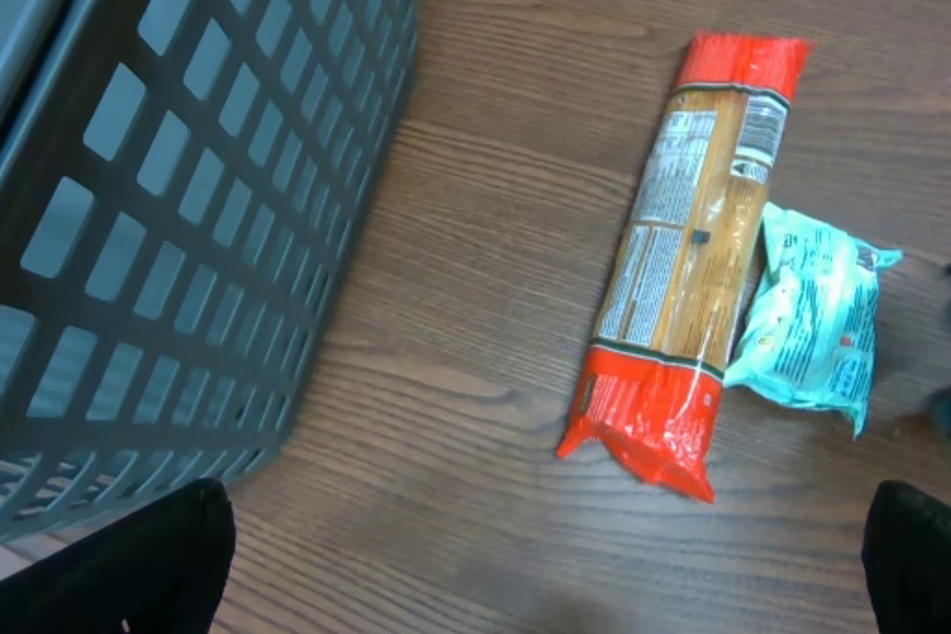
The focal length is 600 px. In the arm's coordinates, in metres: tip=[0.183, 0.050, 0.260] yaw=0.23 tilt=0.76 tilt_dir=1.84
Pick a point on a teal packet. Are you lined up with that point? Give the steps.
Teal packet: pixel (801, 364)
Spot straight below the gripper: (553, 497)
Offset right in the picture ≈ 0.139 m
Offset up in the picture ≈ 0.072 m
Picture right, in the arm's axes = (cos(yaw), sin(yaw)) = (cos(0.23), sin(0.23)) = (0.974, 0.228)
Picture up, in the arm's axes = (-sin(yaw), cos(yaw)) = (-0.228, 0.974)
Move = offset right · picture right + offset up · picture up = 0.139 · (0.974, 0.228) + 0.072 · (-0.228, 0.974) = (0.119, 0.102) m
Target = tip + move = (0.183, 0.050) + (0.119, 0.102) = (0.302, 0.152) m
Distance to move = √(0.119² + 0.102²) = 0.157 m
Lined up (within 0.02 m)? 0.157 ≥ 0.02, so no
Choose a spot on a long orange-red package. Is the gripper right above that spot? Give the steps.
Long orange-red package: pixel (657, 358)
Spot straight below the gripper: (553, 497)
Offset right in the picture ≈ 0.058 m
Offset up in the picture ≈ 0.075 m
Picture right, in the arm's axes = (cos(yaw), sin(yaw)) = (cos(0.23), sin(0.23)) = (0.974, 0.228)
Picture up, in the arm's axes = (-sin(yaw), cos(yaw)) = (-0.228, 0.974)
Move = offset right · picture right + offset up · picture up = 0.058 · (0.974, 0.228) + 0.075 · (-0.228, 0.974) = (0.039, 0.086) m
Target = tip + move = (0.183, 0.050) + (0.039, 0.086) = (0.222, 0.136) m
Distance to move = √(0.039² + 0.086²) = 0.094 m
Lined up (within 0.02 m)? 0.094 ≥ 0.02, so no
